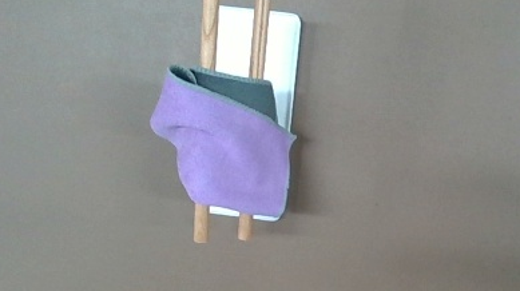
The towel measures 13.6 centimeters across.
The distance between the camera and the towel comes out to 48.8 centimeters.
